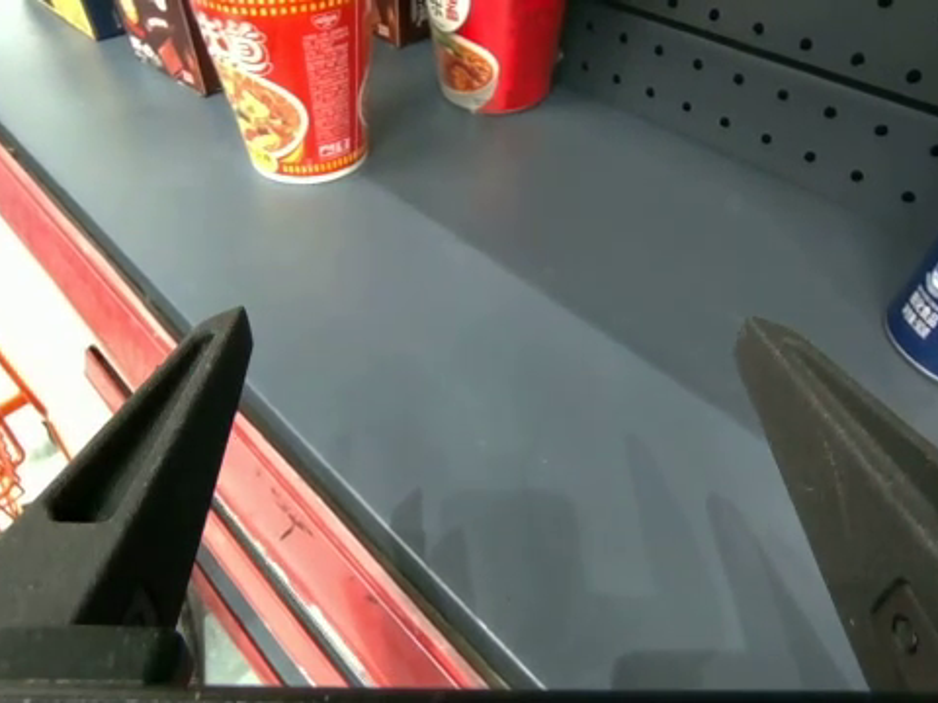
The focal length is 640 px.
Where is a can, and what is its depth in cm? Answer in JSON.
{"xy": [288, 45], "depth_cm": 30.4}
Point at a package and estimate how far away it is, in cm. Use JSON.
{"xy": [167, 41], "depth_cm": 41.5}
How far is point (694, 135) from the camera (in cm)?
38.8
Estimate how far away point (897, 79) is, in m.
0.305
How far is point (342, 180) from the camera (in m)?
0.352
